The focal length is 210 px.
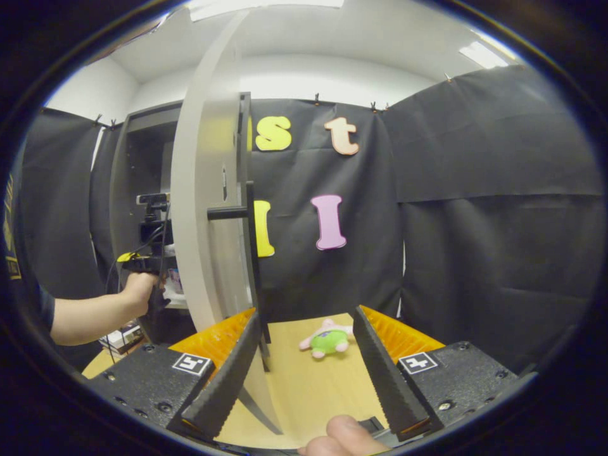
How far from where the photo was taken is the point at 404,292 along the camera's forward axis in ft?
3.36

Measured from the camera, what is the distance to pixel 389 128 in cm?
103.1

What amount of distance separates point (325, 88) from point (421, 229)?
1153 millimetres

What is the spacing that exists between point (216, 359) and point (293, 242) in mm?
887

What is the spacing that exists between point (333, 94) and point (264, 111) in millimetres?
479

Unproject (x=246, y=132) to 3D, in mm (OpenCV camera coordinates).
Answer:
(-146, -277, 450)

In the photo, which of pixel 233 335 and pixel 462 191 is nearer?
pixel 233 335

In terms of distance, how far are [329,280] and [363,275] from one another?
0.618ft

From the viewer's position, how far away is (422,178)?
88.2 cm

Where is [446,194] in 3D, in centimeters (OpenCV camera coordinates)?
(66.1, -18.0, 76.4)

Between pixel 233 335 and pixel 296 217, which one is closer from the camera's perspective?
pixel 233 335

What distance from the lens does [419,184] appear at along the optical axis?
90.6 centimetres

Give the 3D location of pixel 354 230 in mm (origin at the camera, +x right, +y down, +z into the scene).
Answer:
(255, 12, 1009)

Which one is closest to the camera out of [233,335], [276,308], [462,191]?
[233,335]

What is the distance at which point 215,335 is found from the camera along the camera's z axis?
0.321 ft

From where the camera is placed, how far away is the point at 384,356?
0.07 meters

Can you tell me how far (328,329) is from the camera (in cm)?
62.9

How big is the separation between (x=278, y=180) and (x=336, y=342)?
0.83 m

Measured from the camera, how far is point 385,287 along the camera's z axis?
3.382 ft

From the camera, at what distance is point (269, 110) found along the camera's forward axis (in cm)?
97.5

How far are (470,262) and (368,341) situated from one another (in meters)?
0.89

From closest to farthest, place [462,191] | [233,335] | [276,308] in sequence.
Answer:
[233,335]
[462,191]
[276,308]

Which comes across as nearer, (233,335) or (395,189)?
(233,335)
